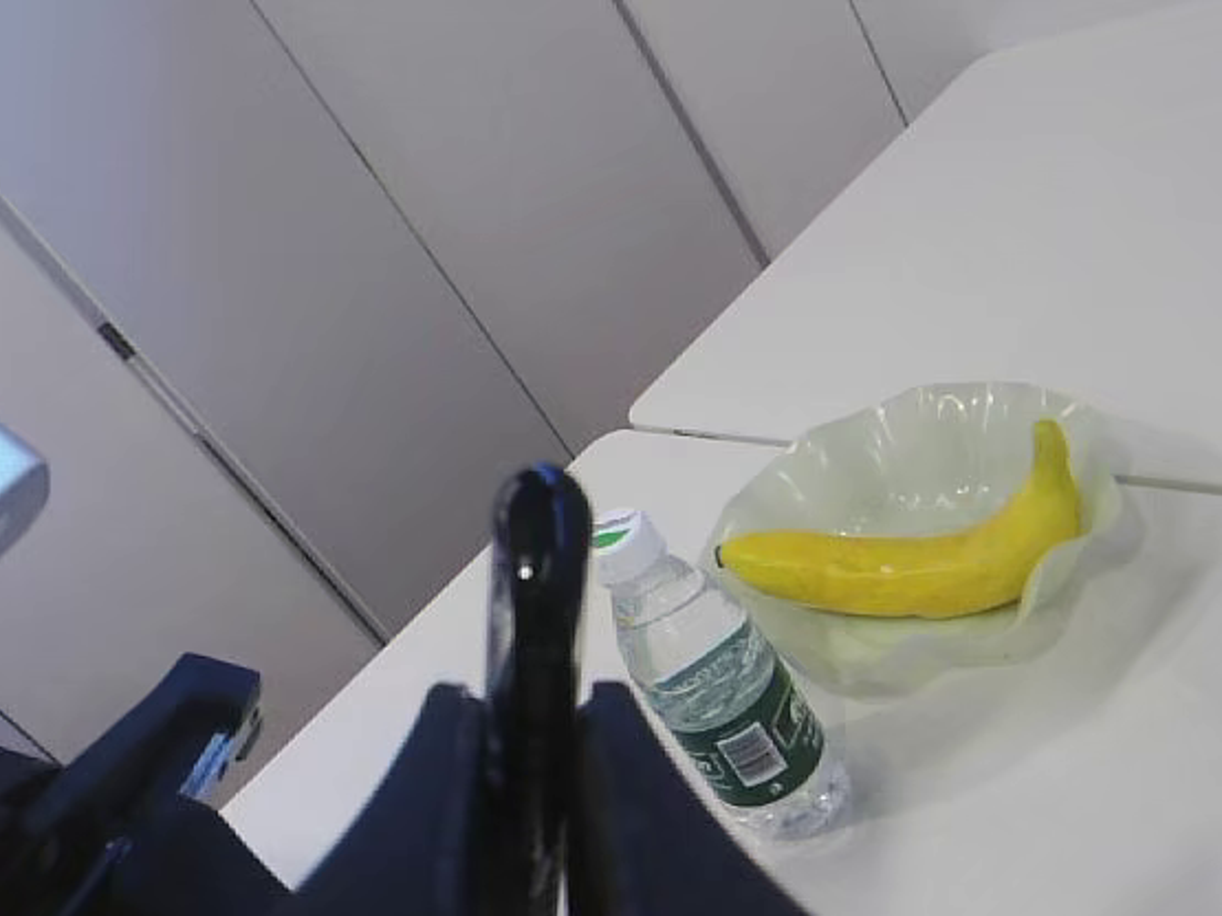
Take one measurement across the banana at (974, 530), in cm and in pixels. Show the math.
Real span ≈ 15.4 cm
Edges: (793, 600), (1077, 492)
Span in the image = √((1077 - 793)² + (600 - 492)²) = 304 px
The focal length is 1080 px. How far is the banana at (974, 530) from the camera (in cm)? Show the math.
Distance from the camera = focal length × real span / span in the image = 1080 × 15.4 / 304 = 54.7 cm
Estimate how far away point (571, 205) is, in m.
1.526
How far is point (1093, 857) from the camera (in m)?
0.421
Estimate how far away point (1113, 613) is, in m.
0.504
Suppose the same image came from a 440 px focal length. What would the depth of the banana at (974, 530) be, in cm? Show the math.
Distance from the camera = focal length × real span / span in the image = 440 × 15.4 / 304 = 22.3 cm
